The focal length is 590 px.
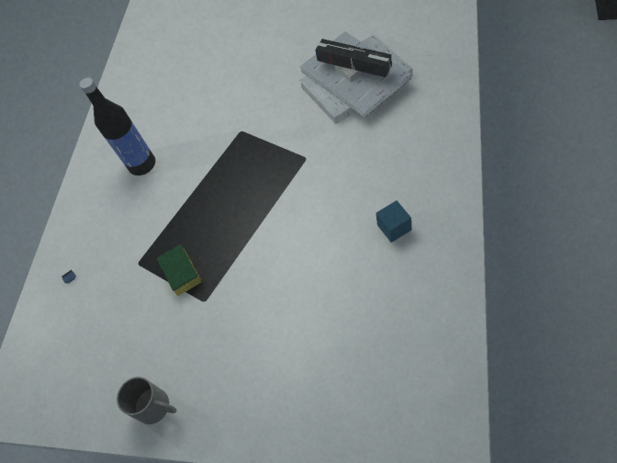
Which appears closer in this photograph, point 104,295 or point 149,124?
point 104,295

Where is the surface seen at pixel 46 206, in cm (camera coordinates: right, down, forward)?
(-106.4, -10.3, 239.0)

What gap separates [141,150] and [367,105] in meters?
0.570

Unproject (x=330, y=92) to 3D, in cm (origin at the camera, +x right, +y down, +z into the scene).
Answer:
(5.8, -35.7, 151.5)

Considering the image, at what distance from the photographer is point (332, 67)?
1.534 metres

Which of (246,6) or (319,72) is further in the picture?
(246,6)

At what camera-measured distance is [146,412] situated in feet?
3.723

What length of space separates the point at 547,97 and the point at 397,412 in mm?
1593

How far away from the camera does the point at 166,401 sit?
119.9 cm

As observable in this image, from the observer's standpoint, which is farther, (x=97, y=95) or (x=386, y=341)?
(x=97, y=95)

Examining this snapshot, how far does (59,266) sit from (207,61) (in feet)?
2.312

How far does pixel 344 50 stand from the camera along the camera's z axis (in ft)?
4.823

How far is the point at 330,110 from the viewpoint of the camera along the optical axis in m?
1.488

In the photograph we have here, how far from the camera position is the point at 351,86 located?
1492 mm

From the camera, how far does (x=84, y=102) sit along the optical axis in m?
2.649

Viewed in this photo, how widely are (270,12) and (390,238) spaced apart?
85.4 centimetres

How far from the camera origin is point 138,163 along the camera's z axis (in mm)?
1481
